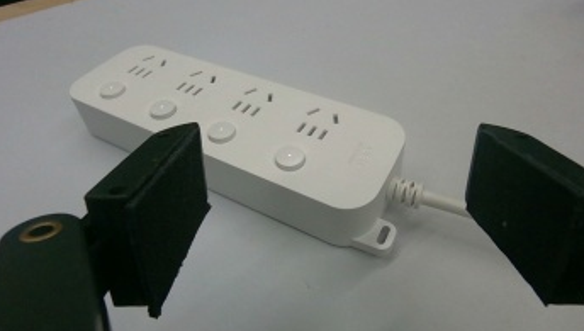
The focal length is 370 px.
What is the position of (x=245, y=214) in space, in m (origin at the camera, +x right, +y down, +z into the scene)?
(-0.024, 0.026, 0.198)

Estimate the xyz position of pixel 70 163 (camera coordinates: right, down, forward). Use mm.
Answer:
(-136, -1, 234)

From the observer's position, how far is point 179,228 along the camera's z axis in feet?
0.30

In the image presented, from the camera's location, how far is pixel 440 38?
0.999ft

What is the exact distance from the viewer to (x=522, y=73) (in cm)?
26.2

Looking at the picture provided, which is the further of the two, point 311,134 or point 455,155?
point 455,155

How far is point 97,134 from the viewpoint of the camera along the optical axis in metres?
0.24

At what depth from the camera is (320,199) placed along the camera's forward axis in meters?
0.16

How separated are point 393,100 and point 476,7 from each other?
172 millimetres

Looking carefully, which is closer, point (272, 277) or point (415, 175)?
point (272, 277)

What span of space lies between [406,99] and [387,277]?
0.14 metres

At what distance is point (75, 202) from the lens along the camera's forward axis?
212 mm

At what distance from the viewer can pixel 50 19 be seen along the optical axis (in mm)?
381

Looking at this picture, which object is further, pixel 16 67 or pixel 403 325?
pixel 16 67

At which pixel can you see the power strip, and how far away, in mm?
(236,141), 192 mm

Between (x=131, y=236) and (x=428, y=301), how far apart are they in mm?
131

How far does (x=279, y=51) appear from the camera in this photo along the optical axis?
1.007 ft

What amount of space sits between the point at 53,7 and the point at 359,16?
1.052ft
